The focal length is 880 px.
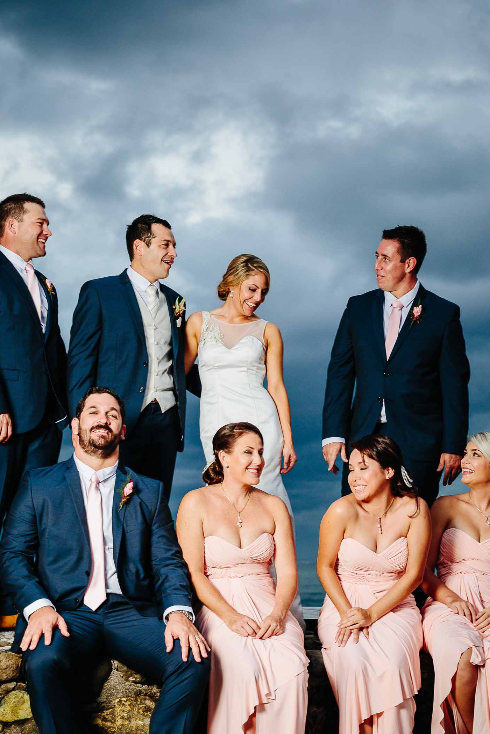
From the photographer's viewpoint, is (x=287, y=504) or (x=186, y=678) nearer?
(x=186, y=678)

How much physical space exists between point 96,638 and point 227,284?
7.35 feet

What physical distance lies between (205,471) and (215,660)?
103cm

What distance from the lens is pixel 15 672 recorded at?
12.4 ft

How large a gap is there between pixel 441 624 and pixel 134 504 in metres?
1.51

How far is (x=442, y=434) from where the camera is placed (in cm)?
482

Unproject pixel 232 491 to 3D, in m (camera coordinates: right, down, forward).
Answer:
(-0.06, 0.60, 4.22)

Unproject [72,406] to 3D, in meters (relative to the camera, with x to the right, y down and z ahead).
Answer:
(-0.89, 0.21, 4.54)

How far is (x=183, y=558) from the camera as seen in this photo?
407 cm

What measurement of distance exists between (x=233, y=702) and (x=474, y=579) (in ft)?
4.58

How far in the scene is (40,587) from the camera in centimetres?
367

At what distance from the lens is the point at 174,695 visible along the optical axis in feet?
11.3

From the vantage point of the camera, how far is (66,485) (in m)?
3.94

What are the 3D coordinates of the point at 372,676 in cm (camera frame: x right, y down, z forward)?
(55, 133, 377)

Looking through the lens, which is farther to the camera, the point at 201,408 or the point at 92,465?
the point at 201,408

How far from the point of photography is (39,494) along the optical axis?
153 inches

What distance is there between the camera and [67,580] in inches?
149

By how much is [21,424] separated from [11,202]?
1182 mm

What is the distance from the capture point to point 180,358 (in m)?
4.86

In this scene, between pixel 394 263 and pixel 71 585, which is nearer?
pixel 71 585

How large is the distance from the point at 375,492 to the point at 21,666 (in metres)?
1.79
